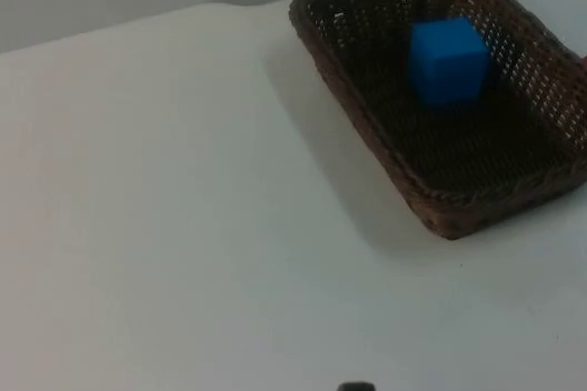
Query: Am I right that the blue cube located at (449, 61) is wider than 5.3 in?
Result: no
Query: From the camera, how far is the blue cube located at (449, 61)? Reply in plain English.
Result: The blue cube located at (449, 61) has a depth from the camera of 22.1 in.
